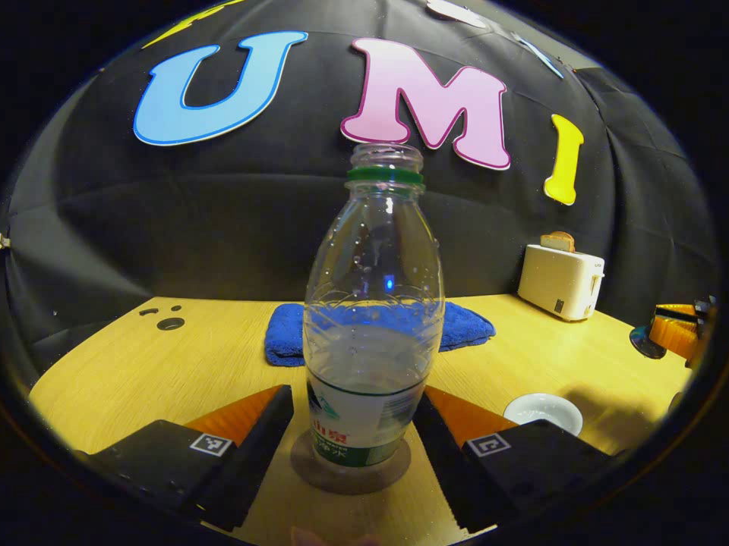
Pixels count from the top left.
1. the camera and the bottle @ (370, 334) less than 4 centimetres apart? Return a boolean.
False
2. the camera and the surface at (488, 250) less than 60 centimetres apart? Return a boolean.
True
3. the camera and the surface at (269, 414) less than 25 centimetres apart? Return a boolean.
True
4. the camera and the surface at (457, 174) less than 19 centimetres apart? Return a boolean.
False
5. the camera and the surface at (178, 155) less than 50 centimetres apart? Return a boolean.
True
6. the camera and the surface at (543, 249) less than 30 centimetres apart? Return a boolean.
False
